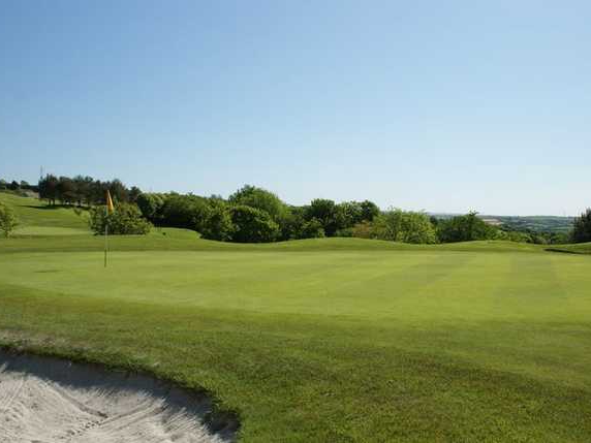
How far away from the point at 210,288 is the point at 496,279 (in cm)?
852

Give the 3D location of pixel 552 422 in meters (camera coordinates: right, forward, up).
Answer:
(2.71, 4.93, -2.13)

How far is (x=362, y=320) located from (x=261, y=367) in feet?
9.07

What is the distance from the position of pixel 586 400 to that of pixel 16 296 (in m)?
11.6

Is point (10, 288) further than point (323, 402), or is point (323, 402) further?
point (10, 288)

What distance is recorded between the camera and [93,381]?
6.78m

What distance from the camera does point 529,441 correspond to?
461cm

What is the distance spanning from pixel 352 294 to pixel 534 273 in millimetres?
7645

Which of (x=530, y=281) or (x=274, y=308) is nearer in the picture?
(x=274, y=308)

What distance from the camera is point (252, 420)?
5240 mm

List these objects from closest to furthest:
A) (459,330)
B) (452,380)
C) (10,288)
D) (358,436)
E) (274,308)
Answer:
(358,436) → (452,380) → (459,330) → (274,308) → (10,288)

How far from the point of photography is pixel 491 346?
7.07 meters

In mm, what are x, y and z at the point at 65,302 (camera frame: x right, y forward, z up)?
(-5235, 10411, -1839)

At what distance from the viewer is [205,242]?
30742 mm

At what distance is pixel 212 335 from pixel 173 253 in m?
16.4

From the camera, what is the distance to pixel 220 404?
5.68 meters

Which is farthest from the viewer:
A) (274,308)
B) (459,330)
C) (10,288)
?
(10,288)

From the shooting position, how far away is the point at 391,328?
799 centimetres

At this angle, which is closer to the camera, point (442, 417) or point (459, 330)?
point (442, 417)

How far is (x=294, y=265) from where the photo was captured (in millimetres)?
17674

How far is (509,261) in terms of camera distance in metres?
19.8

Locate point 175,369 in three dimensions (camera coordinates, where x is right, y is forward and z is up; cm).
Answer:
(-171, 652, -210)

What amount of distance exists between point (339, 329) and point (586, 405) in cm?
370
